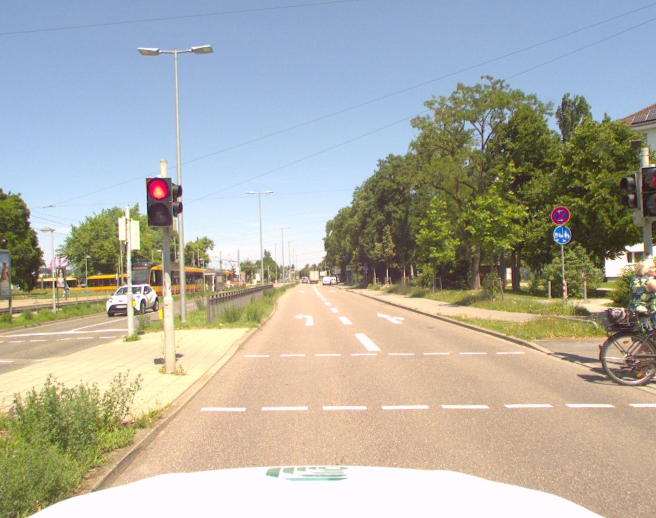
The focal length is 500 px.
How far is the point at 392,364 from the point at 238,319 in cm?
789

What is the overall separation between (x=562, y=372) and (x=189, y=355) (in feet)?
20.8

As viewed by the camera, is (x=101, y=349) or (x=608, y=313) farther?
(x=101, y=349)

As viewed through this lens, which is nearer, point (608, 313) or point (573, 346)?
point (608, 313)

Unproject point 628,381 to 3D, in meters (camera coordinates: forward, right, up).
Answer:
(7.08, 4.07, -1.66)

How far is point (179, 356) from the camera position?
30.6ft

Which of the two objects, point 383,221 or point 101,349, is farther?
point 383,221

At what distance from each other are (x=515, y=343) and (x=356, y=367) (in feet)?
14.8

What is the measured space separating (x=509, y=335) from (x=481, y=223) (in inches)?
450

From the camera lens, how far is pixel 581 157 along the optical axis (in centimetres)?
2992

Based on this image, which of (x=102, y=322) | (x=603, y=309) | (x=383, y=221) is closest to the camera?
(x=603, y=309)

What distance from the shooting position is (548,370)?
26.7 ft

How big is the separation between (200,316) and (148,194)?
36.2 ft

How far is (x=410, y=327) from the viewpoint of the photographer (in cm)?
1483

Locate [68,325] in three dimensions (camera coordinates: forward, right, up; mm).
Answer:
(19919, -10650, -2701)

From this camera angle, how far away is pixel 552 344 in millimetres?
10575

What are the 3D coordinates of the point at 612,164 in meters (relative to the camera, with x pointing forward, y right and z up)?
(28.15, 15.13, 4.93)

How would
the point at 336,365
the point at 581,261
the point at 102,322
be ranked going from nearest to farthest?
the point at 336,365 < the point at 102,322 < the point at 581,261

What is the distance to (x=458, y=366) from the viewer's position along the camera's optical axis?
843cm

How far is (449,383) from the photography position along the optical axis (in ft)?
23.5

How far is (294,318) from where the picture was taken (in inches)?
741

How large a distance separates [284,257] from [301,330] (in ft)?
187

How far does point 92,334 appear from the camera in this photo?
15.4 metres
